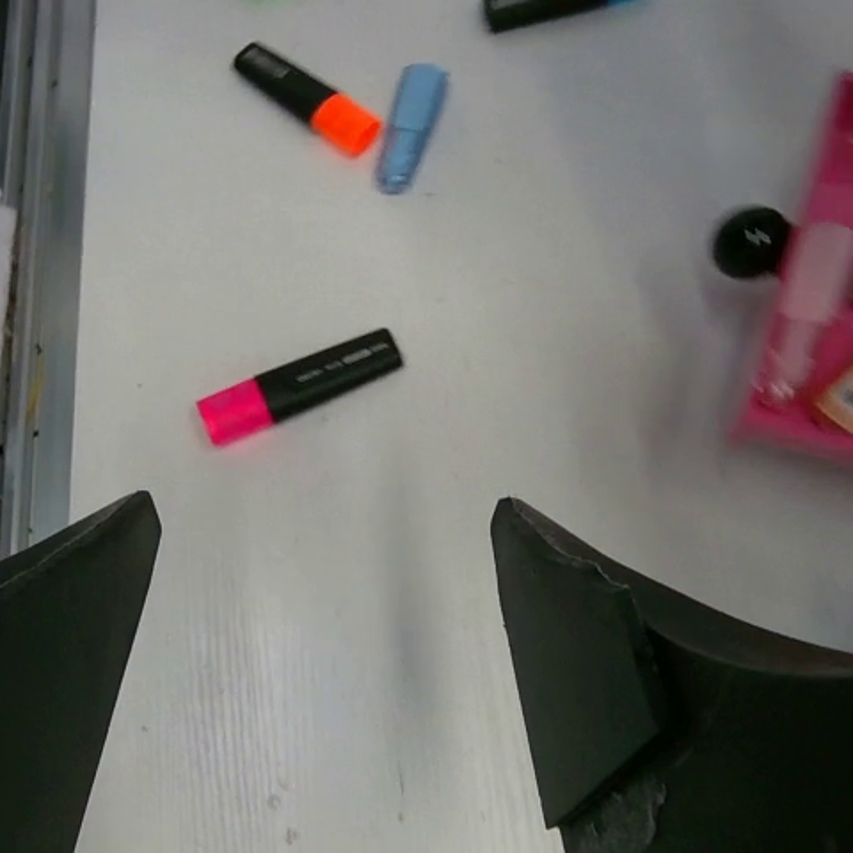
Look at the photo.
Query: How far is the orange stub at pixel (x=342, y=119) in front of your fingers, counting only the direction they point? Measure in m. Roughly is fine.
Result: 0.31 m
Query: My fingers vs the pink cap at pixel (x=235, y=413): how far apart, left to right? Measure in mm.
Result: left by 52 mm
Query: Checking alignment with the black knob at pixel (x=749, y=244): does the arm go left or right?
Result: right
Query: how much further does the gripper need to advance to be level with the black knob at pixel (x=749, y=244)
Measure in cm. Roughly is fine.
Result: 16 cm
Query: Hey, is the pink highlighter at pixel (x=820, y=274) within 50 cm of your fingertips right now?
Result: yes
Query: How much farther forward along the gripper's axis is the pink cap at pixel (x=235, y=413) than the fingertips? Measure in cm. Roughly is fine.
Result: 14 cm
